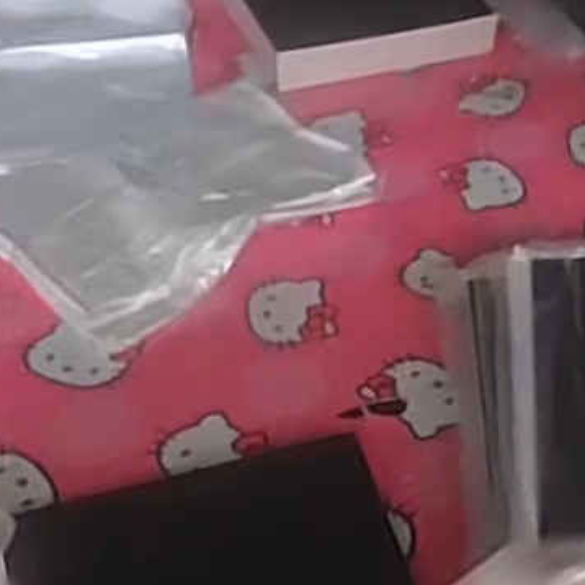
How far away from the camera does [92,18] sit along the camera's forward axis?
4.407ft

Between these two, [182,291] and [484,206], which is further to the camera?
[484,206]

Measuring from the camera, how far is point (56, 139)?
1.142 m

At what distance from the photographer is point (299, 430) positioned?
855 mm

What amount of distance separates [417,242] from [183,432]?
0.302 metres

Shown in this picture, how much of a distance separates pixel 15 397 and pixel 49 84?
1.556 feet

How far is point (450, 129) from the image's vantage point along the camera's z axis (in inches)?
45.78

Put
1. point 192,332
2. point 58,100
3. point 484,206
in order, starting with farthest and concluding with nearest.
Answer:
point 58,100, point 484,206, point 192,332

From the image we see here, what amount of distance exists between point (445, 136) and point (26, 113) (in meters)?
0.440

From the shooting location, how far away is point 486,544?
0.725m

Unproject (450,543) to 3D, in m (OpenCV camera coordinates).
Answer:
(0.109, 0.174, 0.753)

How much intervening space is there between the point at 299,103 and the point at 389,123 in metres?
0.104

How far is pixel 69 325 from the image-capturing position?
93.7 centimetres

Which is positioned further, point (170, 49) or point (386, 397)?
point (170, 49)

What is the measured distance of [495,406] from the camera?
0.800m

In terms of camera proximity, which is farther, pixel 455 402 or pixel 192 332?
pixel 192 332

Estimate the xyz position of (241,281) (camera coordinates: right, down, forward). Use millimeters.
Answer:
(-45, -9, 973)

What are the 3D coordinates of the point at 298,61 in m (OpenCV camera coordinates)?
(0.007, -0.250, 1.212)

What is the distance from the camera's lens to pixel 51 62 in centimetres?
127.2

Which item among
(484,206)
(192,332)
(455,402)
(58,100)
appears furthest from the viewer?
(58,100)

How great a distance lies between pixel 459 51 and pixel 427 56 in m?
0.043

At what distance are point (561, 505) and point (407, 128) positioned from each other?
0.562m

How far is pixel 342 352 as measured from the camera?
2.997ft
